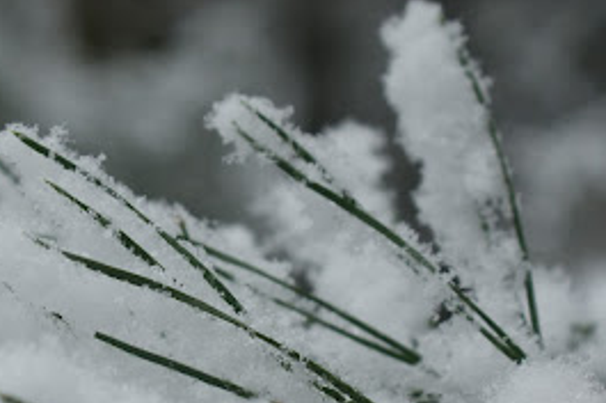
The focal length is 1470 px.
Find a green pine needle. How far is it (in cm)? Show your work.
Position in the image: (383, 232)
Edge pixels: (236, 124), (527, 356)
Span in the image = √((527 − 236)² + (356 − 124)²) = 372 px
Real span ≈ 5.4 cm
Distance = focal length × real span / span in the image = 1470 × 5.4 / 372 = 21.3 cm
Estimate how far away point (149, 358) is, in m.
0.17
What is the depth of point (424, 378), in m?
0.21
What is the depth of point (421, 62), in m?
0.23
